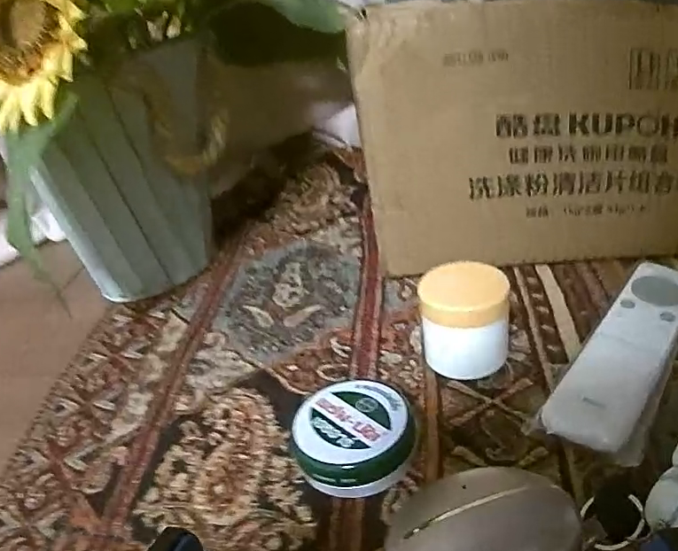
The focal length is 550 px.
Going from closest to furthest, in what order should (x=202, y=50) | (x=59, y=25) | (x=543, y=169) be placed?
(x=59, y=25) < (x=543, y=169) < (x=202, y=50)

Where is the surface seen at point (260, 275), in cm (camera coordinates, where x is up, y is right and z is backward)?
(0.1, -5.1, -35.4)

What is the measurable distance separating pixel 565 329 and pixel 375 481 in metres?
0.129

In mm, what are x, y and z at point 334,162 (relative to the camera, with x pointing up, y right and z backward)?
(101, -6, -479)

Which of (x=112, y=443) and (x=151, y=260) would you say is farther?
(x=151, y=260)

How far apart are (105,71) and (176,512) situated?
9.07 inches

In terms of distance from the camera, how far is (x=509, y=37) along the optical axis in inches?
9.24

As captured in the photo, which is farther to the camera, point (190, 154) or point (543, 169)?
point (190, 154)

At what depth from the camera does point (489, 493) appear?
149 mm

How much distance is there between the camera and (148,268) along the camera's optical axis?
355 mm

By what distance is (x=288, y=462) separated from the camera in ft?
0.694

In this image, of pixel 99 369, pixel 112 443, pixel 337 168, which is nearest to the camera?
pixel 112 443

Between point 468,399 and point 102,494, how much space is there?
0.170m

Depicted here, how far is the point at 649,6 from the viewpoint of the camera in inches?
8.45

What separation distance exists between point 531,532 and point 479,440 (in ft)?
0.219

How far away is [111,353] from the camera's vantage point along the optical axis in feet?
1.027

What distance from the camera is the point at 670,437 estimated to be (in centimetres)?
18.0

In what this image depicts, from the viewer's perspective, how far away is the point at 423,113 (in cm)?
26.0

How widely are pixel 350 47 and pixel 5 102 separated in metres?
0.172

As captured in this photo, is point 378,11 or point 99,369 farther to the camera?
point 99,369

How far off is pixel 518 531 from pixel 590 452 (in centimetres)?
6.5

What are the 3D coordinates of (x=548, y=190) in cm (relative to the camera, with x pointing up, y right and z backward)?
(4.8, 11.0, -27.6)

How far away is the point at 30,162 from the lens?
219 mm
